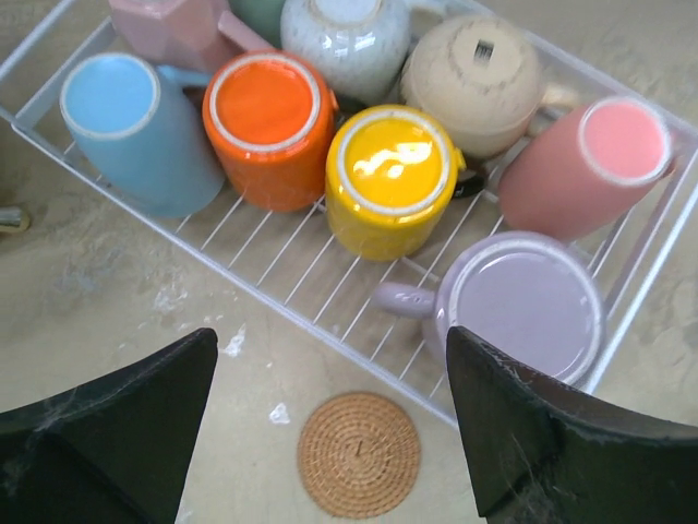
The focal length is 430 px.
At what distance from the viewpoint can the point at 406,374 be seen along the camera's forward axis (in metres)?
0.363

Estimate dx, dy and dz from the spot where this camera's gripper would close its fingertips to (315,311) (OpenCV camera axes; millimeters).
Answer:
(-26, 15, 224)

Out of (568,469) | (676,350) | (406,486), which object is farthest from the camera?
(676,350)

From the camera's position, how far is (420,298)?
256mm

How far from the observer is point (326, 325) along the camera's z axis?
370 mm

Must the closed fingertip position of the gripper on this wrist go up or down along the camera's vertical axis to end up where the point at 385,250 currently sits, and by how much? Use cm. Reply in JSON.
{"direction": "up", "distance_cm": 3.6}

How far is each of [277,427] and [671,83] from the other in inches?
19.95

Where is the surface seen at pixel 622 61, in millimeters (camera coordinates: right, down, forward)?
(275, -209, 430)

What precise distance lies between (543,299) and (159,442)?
21.7cm

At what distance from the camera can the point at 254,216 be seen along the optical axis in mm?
386

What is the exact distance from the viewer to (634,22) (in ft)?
1.443

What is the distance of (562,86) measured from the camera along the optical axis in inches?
11.74

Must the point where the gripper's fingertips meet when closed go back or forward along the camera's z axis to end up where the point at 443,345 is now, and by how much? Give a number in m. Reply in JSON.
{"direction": "forward", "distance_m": 0.095}

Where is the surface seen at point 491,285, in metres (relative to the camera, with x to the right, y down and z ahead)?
(0.080, 0.012, 0.249)

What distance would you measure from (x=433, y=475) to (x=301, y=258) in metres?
0.214

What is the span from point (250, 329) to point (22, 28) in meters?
0.382

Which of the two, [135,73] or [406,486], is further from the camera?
[406,486]

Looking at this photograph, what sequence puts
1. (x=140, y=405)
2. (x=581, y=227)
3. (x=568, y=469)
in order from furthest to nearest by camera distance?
1. (x=581, y=227)
2. (x=140, y=405)
3. (x=568, y=469)

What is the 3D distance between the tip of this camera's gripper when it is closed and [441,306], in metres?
0.115

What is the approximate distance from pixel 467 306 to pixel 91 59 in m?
0.263

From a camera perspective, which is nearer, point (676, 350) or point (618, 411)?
point (618, 411)

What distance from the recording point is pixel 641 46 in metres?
0.435

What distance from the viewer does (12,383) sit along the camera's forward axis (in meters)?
0.353

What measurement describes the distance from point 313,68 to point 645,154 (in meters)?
0.210

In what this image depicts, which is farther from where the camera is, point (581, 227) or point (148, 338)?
point (148, 338)

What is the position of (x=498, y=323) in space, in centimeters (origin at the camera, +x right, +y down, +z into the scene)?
(8.4, 3.4, 24.6)

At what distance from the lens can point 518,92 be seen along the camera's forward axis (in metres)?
0.272
